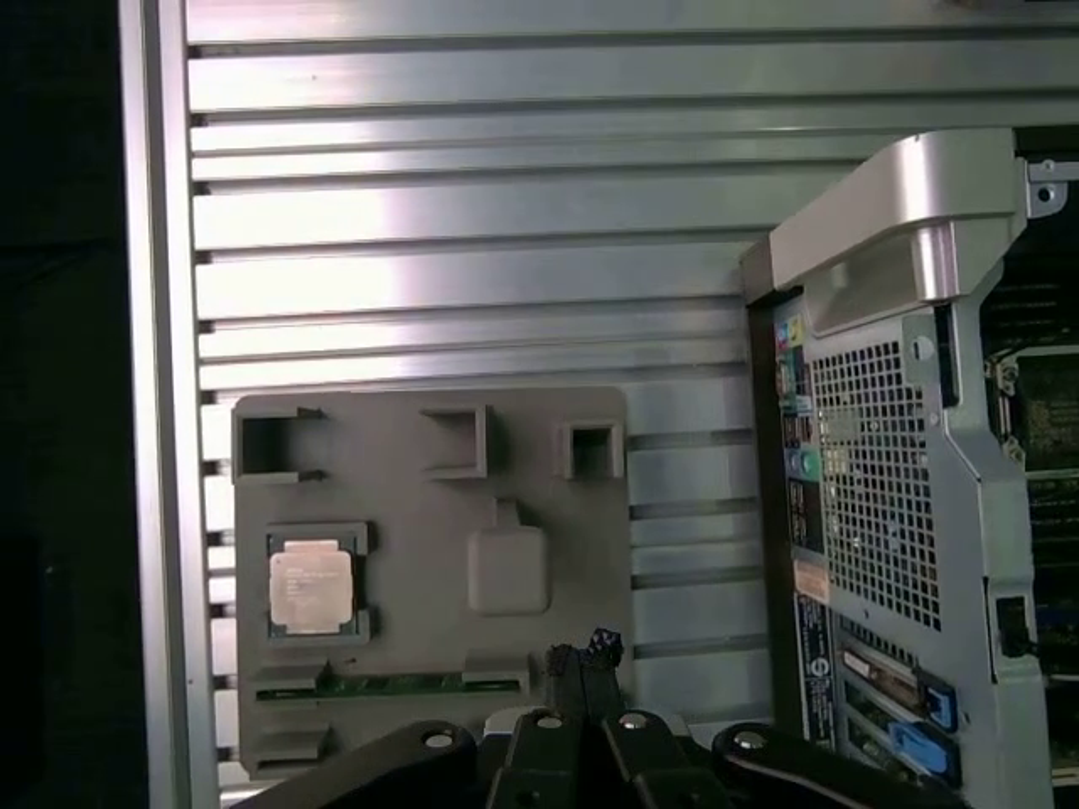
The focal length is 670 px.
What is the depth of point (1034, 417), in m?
0.375
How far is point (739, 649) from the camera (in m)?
0.385
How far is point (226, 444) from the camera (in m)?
0.375
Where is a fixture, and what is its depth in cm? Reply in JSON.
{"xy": [422, 489], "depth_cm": 37.2}
